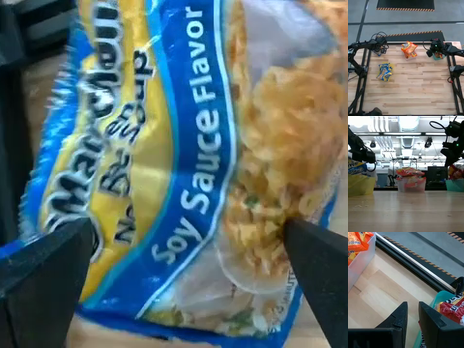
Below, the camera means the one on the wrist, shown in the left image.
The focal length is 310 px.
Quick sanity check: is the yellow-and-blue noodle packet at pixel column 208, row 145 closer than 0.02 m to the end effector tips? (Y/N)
N
